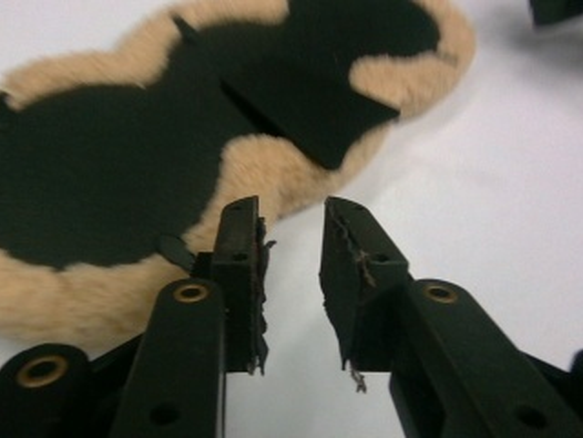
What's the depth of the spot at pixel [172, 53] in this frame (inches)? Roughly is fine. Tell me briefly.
Roughly 7 inches.

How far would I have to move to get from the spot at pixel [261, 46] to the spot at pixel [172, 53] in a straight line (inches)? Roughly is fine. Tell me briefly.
Roughly 2 inches in a straight line.

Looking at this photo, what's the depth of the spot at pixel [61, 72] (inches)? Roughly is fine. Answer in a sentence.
The depth is 6 inches.

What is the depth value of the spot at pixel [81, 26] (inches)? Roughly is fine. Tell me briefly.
Roughly 9 inches.

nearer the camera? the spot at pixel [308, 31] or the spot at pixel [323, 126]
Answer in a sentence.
That would be the spot at pixel [323, 126].

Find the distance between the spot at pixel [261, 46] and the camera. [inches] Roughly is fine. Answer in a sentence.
The depth is 8 inches.

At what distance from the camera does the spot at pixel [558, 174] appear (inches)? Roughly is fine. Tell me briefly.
9 inches from the camera.

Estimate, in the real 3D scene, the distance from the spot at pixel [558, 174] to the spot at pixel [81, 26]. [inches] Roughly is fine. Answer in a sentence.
It comes to 11 inches.

